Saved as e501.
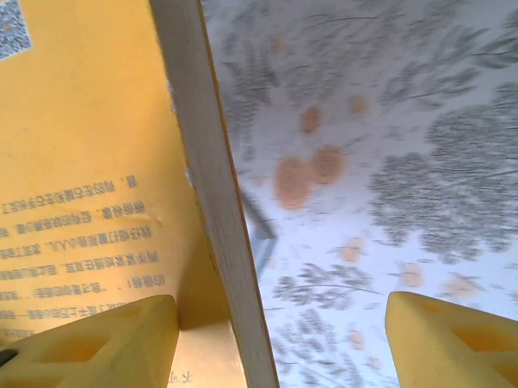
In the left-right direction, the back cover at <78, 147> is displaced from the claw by 5.7 centimetres left.
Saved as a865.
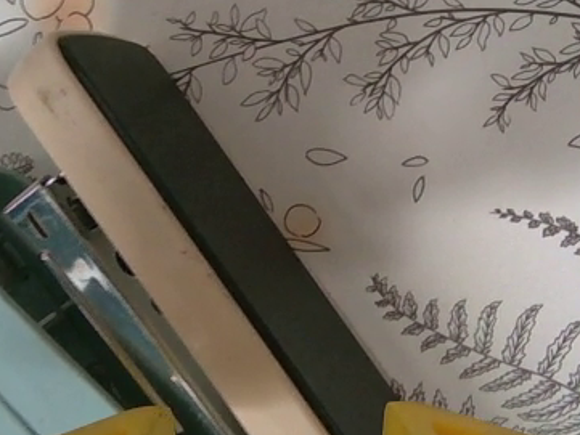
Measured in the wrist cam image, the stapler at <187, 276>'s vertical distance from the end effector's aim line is 2.1 centimetres up.
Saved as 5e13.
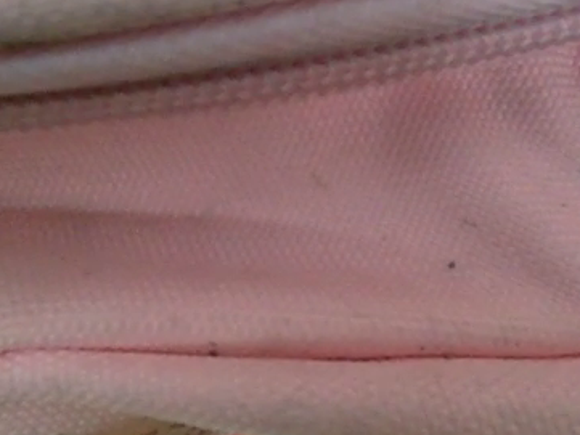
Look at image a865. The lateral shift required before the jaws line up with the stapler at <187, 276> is 1.4 centimetres left.
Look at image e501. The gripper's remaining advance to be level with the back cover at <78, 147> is 2.0 centimetres.
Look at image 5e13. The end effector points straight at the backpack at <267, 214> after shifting 0.2 centimetres left and 3.6 centimetres up.
